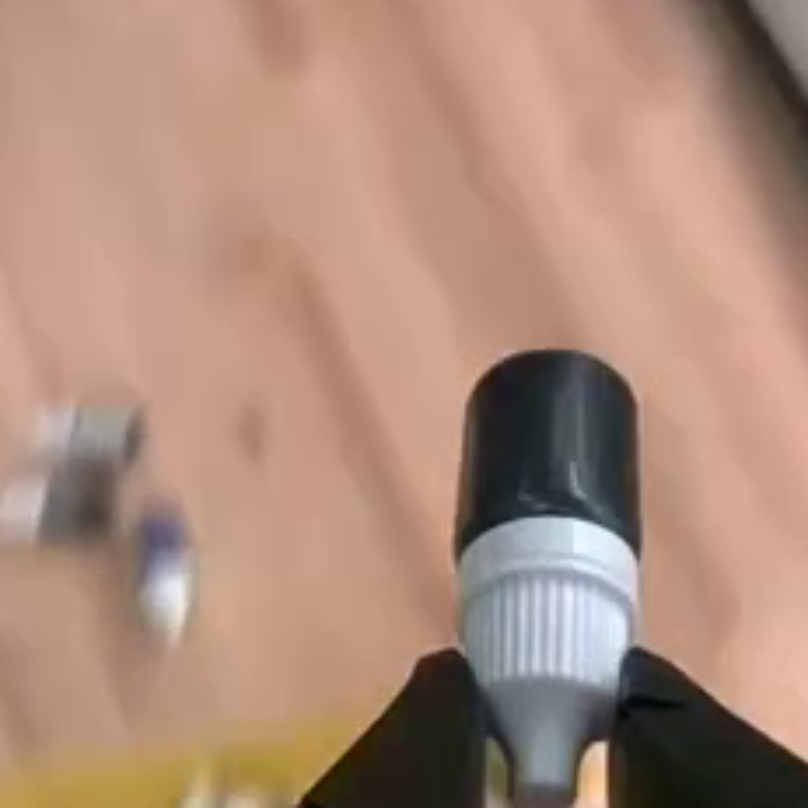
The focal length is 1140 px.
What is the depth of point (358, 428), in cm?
47.4
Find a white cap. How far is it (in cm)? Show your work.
Location: (550, 568)
Edges: (473, 664), (620, 664)
Apparent size = 620 - 473 = 147 px
True size ≈ 1.3 cm
Depth = focal length · true size / apparent size = 1140 · 1.3 / 147 = 10.1 cm
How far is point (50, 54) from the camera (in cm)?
52.8
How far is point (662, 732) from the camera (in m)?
0.090
